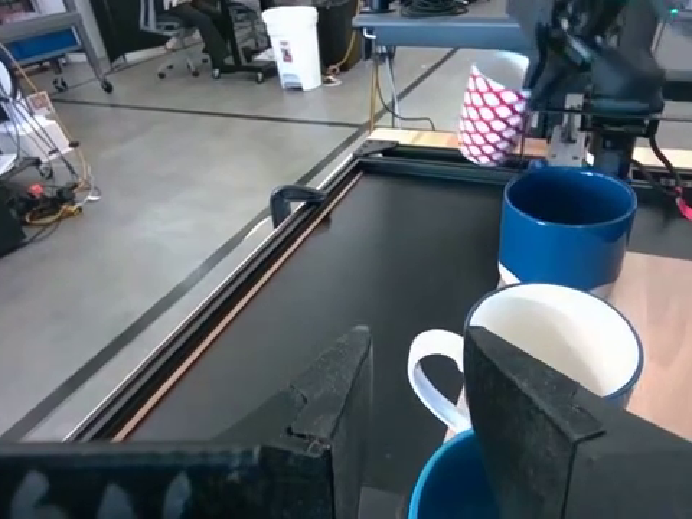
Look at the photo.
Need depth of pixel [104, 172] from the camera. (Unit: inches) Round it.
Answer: around 125 inches
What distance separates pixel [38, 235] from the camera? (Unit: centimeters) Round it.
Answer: around 257 centimeters
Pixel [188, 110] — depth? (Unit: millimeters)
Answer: around 4051 millimeters
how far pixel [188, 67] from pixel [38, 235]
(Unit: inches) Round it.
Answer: around 128 inches
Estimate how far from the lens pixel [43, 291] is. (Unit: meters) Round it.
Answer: around 2.14 meters
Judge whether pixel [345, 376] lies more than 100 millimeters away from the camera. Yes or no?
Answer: no
